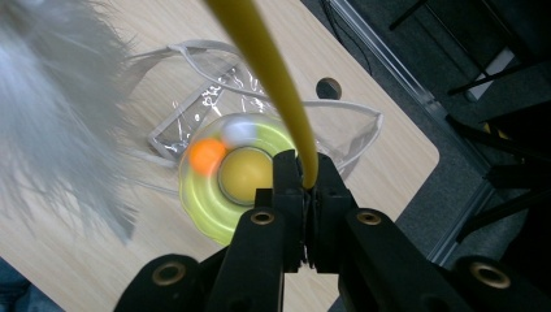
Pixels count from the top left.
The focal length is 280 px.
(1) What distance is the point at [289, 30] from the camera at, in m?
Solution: ~0.504 m
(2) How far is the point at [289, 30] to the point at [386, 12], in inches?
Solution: ~43.0 in
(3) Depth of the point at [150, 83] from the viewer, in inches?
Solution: ~17.2 in
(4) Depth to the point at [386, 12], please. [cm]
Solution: ~134.6 cm
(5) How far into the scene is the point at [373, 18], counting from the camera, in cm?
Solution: ~132.3 cm
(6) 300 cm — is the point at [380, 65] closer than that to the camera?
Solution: yes
